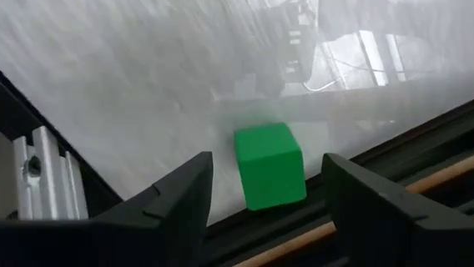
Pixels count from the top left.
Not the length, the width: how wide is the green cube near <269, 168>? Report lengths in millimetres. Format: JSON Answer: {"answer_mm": 30}
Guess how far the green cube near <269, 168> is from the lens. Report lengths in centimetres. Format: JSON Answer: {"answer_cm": 13.0}
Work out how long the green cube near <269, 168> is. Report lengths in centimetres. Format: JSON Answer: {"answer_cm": 4.5}
